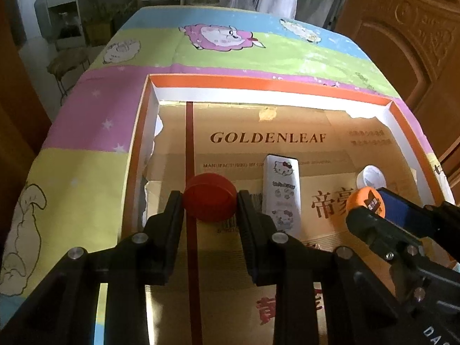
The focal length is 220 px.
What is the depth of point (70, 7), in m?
1.227
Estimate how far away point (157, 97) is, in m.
0.195
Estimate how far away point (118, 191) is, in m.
0.143
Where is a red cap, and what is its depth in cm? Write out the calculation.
Position in the image: (210, 195)
Opposite edges: (182, 197), (235, 197)
Size in the image = 235 - 182 = 53 px
True size ≈ 2.9 cm
Depth = focal length × true size / size in the image = 220 × 2.9 / 53 = 12.0 cm
